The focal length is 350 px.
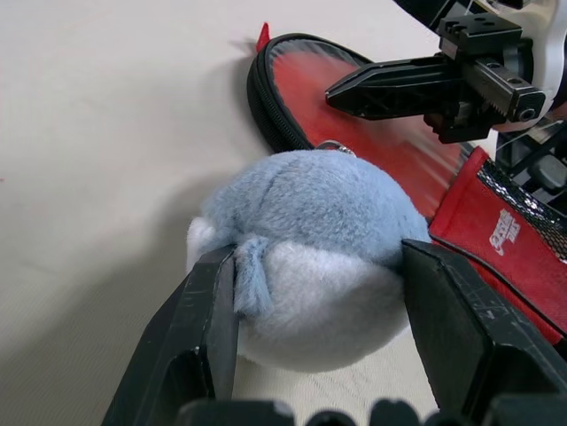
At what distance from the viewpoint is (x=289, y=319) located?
3.39 inches

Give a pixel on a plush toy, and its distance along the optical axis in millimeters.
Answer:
(310,231), 88 millimeters

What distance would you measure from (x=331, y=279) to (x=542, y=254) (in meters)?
0.205

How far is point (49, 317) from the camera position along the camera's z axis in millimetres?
98

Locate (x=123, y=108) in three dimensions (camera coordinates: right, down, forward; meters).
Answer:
(-0.072, -0.047, 0.154)

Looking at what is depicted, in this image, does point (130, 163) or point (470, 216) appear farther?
point (470, 216)

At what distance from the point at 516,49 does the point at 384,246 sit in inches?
5.89

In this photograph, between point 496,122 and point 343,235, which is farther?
point 496,122

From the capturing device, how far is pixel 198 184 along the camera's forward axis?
150 mm

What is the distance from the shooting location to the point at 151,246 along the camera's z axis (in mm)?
122

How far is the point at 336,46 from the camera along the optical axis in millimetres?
277

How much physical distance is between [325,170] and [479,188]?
0.183m

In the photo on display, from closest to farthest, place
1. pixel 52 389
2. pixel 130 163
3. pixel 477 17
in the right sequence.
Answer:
pixel 52 389 → pixel 130 163 → pixel 477 17

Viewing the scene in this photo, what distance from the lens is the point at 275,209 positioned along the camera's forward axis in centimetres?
9.2

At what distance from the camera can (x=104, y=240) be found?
11.7 cm

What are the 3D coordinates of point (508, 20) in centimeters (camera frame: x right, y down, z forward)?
(11.4, -9.9, 17.6)

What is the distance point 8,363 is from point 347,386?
3.97 inches

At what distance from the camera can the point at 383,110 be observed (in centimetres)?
20.4
